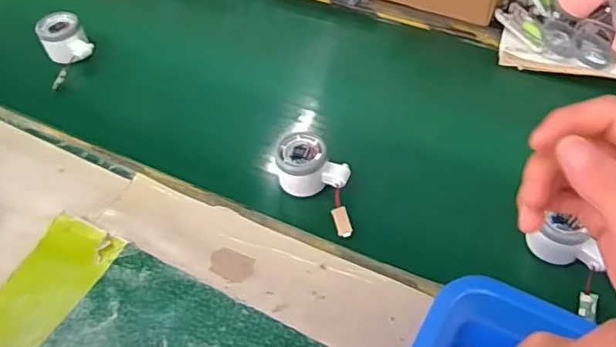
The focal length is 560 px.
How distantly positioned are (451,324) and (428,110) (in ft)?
1.46

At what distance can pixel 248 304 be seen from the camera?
1.790ft

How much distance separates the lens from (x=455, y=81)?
83.8 centimetres

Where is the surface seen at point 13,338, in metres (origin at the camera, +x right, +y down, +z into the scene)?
(-0.275, 0.154, 0.542)

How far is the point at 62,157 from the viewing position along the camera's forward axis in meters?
0.69

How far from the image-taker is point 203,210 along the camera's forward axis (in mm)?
619

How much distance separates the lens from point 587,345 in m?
0.27

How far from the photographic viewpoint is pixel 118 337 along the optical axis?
53.8 cm

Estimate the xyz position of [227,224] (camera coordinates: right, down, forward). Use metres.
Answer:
(-0.085, 0.054, 0.604)

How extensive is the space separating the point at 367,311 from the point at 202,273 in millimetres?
169

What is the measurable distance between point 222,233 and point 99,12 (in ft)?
3.16

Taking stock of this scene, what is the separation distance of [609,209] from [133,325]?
450 millimetres

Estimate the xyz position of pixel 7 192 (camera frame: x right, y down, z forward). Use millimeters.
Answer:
(-346, 21, 662)

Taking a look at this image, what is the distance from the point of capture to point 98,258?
0.59 m

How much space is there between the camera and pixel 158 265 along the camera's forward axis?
0.58 m

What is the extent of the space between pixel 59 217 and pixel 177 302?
0.18 m

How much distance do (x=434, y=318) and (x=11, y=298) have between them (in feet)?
1.35

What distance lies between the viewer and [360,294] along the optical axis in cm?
54.4
